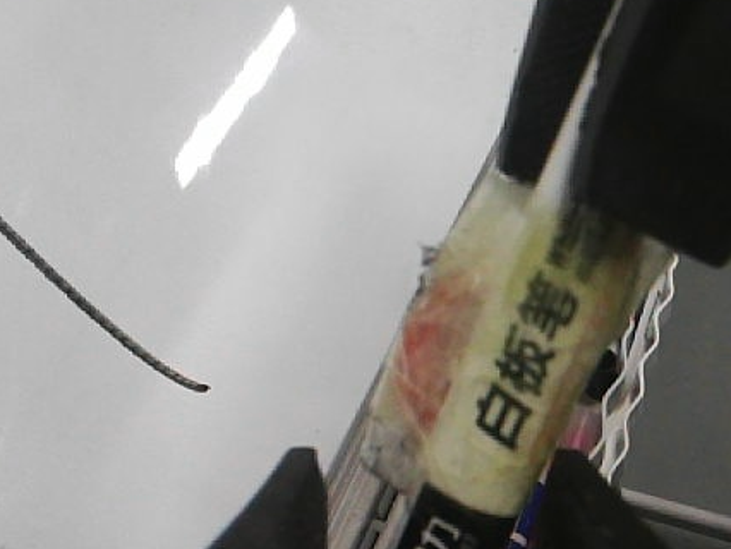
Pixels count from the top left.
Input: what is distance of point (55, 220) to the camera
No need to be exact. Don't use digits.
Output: two hundred forty-five millimetres
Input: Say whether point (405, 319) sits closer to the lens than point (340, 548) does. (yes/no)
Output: yes
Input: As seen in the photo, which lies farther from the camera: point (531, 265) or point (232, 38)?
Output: point (232, 38)
